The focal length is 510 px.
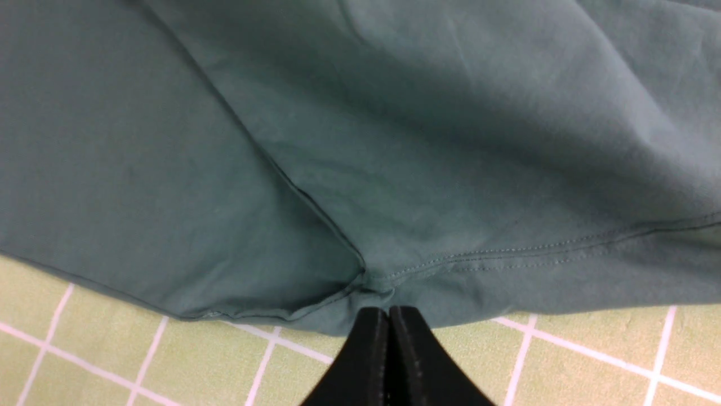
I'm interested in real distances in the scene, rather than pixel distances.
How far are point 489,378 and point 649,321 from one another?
0.067 metres

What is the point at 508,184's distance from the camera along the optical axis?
21.8cm

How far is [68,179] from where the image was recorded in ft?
0.793

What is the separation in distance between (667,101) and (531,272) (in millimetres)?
94

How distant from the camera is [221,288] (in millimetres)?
223

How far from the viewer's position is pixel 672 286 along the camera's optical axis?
203mm

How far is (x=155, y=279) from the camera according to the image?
22.8 cm

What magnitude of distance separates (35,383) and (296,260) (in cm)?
12.8

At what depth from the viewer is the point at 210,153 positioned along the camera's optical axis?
0.237 m

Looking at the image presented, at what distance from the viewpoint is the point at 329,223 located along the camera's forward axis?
215 mm

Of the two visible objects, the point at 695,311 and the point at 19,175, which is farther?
the point at 19,175

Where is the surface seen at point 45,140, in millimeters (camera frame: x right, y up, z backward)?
(-157, 34, -247)

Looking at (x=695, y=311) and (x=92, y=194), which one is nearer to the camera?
(x=695, y=311)

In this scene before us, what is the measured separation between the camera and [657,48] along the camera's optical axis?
22.3 centimetres

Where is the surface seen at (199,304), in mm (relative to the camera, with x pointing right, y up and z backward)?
(-75, -40, -223)

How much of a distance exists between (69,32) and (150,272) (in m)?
0.130

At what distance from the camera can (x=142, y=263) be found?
23.0 centimetres

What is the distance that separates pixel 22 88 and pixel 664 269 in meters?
0.305

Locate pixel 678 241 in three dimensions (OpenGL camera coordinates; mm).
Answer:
(123, -12, -205)

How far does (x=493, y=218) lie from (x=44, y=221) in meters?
0.205
